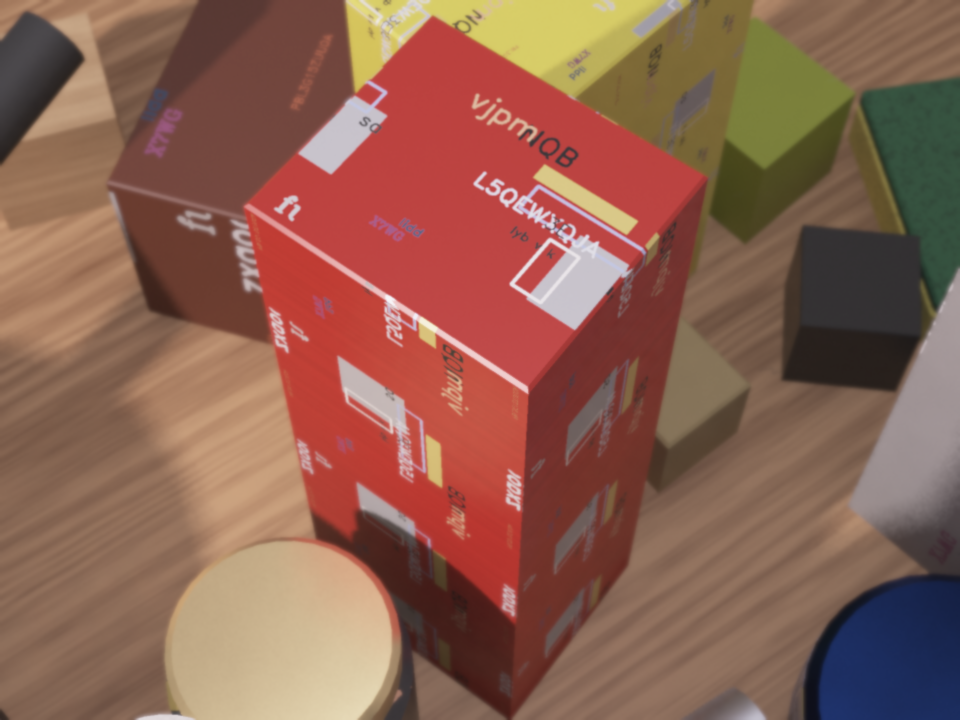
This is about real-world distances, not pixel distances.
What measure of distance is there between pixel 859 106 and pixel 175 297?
247 millimetres

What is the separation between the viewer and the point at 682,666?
51.7 cm

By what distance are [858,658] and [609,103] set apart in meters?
0.17

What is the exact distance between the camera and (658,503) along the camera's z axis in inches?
21.39

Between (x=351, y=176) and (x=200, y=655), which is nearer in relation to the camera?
(x=351, y=176)

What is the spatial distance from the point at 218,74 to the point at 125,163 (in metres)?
0.04

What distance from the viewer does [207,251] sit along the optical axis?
528 millimetres

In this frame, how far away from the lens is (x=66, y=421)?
55.8 cm

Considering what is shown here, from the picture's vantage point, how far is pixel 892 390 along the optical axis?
56.1cm

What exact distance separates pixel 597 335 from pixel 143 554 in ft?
0.80

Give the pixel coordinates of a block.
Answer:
[776, 133]

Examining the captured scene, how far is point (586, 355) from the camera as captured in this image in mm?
343

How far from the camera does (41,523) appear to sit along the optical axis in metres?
0.54

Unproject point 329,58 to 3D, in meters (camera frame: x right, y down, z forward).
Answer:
(-0.047, -0.095, 0.533)

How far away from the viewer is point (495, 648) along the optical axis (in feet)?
1.51

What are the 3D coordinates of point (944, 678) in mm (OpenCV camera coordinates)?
(132, 90, 479)

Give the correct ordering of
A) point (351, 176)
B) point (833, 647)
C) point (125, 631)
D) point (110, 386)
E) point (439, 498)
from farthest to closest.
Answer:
point (110, 386), point (125, 631), point (833, 647), point (439, 498), point (351, 176)

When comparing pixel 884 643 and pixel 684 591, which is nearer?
pixel 884 643
